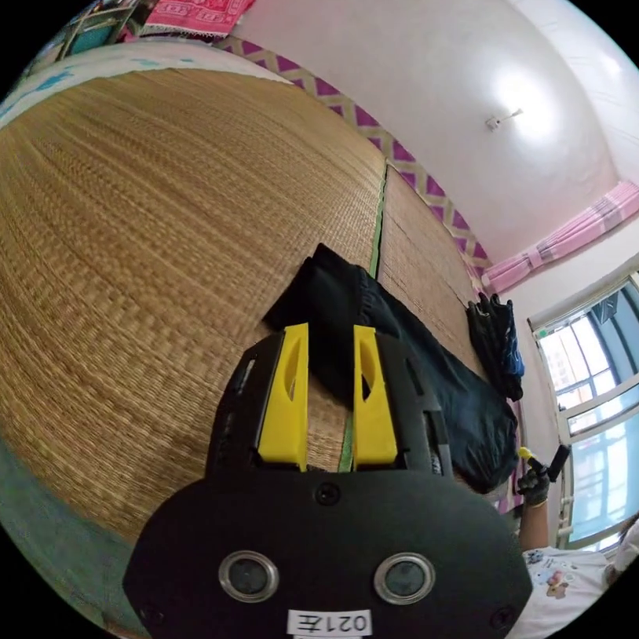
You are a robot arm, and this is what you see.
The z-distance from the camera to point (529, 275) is 1531 mm.
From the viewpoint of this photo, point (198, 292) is 208 mm away.
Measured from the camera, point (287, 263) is 301 mm away.
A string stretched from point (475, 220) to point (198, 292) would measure 2452 mm.
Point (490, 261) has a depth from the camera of 1951 mm.
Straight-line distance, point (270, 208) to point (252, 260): 122 mm.
